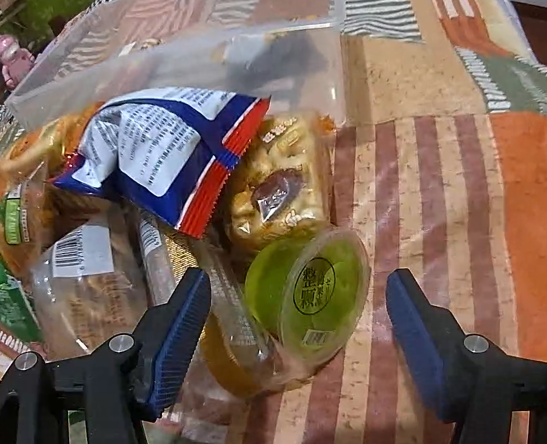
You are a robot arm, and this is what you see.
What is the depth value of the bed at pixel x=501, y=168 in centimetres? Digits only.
15.2
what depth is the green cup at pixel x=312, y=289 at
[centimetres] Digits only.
12.7
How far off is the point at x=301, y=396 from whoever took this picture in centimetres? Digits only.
13.4
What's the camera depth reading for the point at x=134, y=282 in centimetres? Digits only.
15.2
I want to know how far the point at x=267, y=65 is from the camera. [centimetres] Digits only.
16.3
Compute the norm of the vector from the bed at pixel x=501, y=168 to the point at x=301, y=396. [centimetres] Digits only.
15.0
